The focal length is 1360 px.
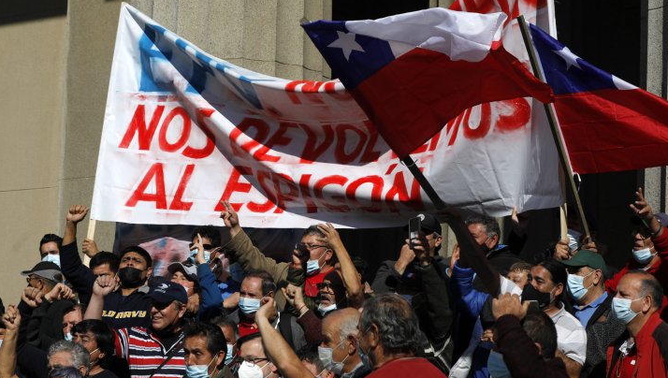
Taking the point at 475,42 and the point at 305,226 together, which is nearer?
the point at 475,42

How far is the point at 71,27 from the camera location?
1592cm

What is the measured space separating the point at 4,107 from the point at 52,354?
383 inches

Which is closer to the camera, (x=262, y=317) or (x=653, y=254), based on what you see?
(x=262, y=317)

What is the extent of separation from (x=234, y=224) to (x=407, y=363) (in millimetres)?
4473

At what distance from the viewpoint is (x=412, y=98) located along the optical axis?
8.00 m

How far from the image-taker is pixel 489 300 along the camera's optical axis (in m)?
7.55

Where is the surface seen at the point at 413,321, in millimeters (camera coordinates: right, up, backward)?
(340, -569, -5863)

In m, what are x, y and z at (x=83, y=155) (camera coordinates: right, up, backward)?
(-2.82, 0.37, -15.32)

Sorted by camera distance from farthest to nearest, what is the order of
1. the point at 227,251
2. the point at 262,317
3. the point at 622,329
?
the point at 227,251, the point at 622,329, the point at 262,317

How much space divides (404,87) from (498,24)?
0.66 metres

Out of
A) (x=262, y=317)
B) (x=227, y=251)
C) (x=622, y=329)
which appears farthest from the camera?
(x=227, y=251)

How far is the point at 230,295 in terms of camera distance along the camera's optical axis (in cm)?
1007

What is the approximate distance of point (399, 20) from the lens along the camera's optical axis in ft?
26.0

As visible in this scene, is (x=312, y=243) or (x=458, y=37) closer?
(x=458, y=37)

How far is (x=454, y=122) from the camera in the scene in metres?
9.39

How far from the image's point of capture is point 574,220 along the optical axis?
10121mm

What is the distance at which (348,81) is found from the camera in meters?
8.05

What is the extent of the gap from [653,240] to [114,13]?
29.4 ft

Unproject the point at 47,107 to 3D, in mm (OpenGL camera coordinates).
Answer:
(-3528, 1007, -16740)

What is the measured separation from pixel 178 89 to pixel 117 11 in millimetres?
5151

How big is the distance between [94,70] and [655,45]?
7.48m

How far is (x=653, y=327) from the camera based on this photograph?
7.19 m
